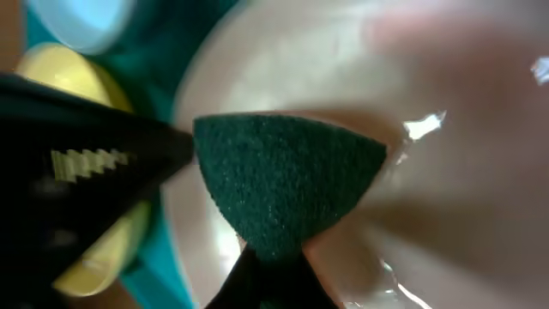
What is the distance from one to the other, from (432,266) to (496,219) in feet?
0.086

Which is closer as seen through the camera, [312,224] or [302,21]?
[312,224]

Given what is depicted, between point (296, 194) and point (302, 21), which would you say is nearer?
point (296, 194)

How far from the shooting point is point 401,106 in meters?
0.096

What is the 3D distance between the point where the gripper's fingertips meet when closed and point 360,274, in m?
0.043

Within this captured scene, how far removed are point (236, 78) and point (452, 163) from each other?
3.73 inches

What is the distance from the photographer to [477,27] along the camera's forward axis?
8.1 centimetres

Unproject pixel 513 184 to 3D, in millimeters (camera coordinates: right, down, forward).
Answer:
(72, 9, 82)

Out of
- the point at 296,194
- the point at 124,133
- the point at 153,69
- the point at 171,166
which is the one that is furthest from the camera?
the point at 153,69

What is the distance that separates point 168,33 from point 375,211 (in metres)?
0.139

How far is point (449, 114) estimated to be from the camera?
0.088 meters

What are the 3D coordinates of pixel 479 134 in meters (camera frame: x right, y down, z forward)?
(0.064, -0.006, 0.085)

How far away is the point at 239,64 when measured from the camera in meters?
0.129

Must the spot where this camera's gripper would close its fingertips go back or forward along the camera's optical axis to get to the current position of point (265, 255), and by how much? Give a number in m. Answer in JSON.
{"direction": "back", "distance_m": 0.021}

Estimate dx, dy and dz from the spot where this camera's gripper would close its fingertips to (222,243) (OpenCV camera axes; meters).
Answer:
(-0.027, 0.015, 0.059)

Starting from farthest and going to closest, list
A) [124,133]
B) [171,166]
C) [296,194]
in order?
1. [171,166]
2. [124,133]
3. [296,194]

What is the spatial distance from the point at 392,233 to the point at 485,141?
0.044 metres

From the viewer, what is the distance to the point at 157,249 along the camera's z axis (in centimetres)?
19.9

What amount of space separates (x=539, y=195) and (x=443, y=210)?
0.081 feet

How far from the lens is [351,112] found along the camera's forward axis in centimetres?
10.5

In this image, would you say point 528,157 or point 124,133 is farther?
point 124,133

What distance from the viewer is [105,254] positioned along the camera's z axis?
212 mm

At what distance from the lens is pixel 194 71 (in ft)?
0.473

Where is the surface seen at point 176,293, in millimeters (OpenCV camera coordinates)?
(-68, 99, 195)

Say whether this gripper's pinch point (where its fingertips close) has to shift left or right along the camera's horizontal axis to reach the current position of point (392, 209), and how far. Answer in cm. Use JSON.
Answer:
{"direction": "right", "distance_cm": 4.5}

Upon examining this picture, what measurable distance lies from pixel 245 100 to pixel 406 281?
0.100 meters

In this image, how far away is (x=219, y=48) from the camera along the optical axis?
0.436 ft
